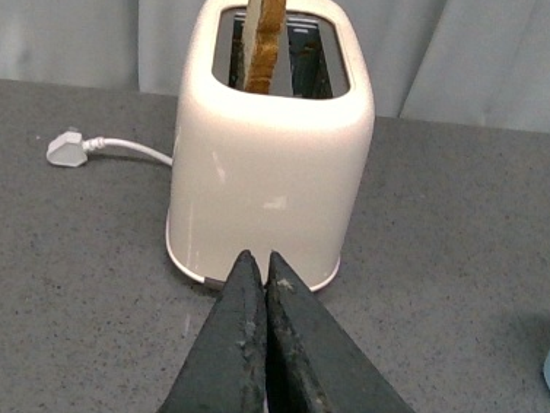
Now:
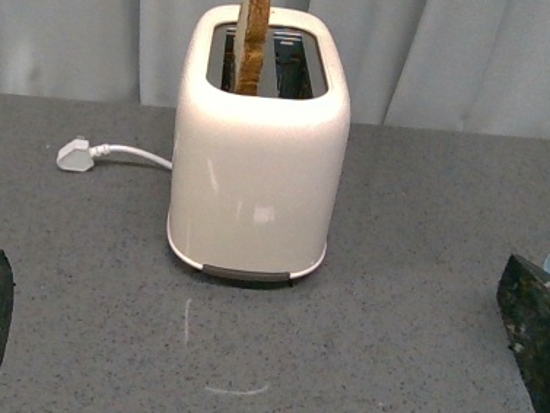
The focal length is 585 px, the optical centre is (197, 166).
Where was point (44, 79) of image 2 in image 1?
[35, 62]
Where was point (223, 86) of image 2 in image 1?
[231, 80]
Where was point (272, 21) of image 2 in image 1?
[288, 7]
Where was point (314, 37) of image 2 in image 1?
[332, 25]
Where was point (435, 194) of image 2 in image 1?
[456, 197]
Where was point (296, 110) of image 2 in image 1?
[314, 111]
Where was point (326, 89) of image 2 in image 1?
[347, 88]
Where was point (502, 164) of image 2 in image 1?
[527, 163]
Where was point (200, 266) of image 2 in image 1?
[202, 279]
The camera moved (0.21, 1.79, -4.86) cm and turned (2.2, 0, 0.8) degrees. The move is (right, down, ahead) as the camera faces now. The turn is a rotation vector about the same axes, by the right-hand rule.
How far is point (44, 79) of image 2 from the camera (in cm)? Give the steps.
Match in image 1: (35, 62)
Lens distortion: small
Without the rotation = (35, 62) rotated by (-2.2, 0, -0.8) degrees = (35, 87)
Disparity in x = 35 - 44 = -9 px, too small to triangulate
Depth by eye ≈ 74.5 cm
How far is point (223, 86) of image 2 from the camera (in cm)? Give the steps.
Match in image 1: (231, 80)
Lens distortion: small
Without the rotation = (231, 80) rotated by (-2.2, 0, -0.8) degrees = (230, 102)
Disparity in y = 102 - 86 = 16 px
Pixels from centre = 102 - 166 = -64 px
Depth = (focal length × move down - pixels from centre × move ahead) / disparity = (585 × 1.79 - (-64) × (-4.86)) / 16 = (1047.15 - 311.04) / 16 = 736.11 / 16 = 46.0 cm
